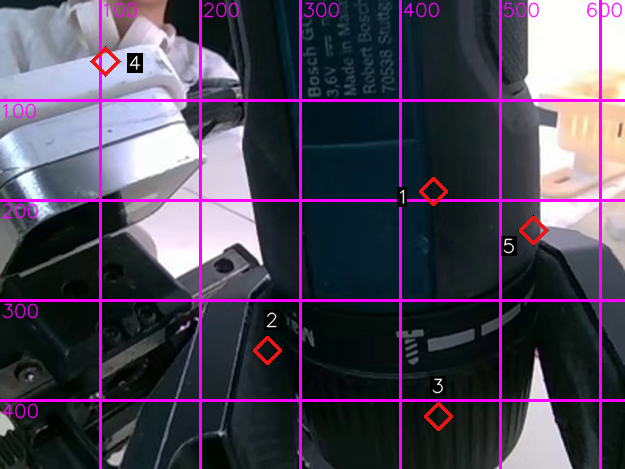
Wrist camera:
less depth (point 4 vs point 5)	point 5
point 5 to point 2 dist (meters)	0.038
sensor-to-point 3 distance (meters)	0.081
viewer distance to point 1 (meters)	0.067
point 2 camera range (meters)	0.082
